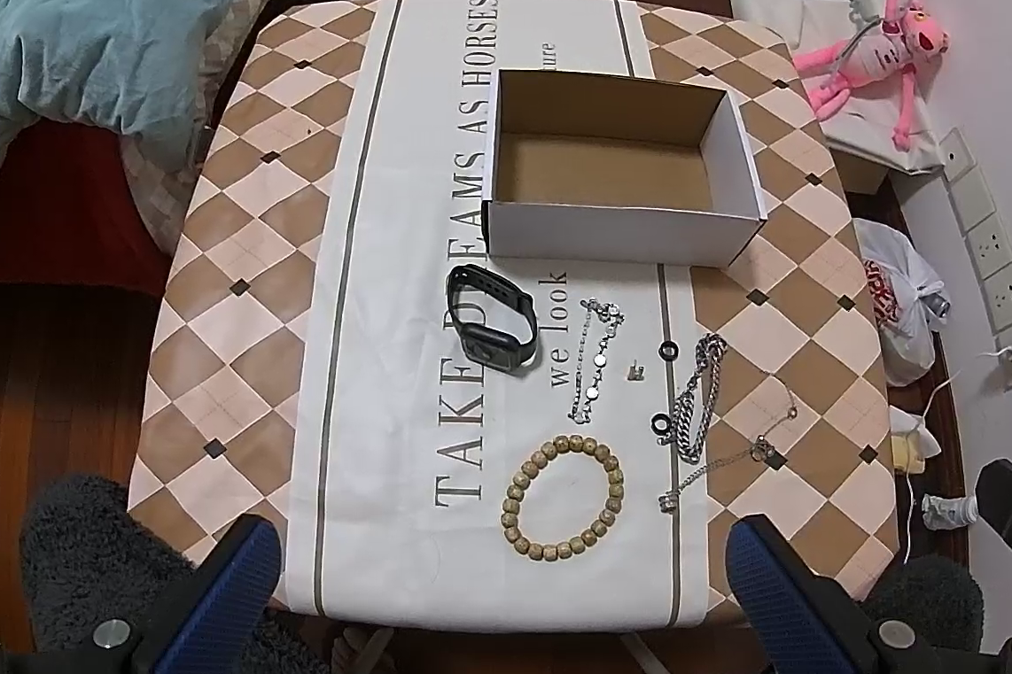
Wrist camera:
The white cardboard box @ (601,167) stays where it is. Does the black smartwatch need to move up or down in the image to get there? Up.
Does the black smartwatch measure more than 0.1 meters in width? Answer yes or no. No.
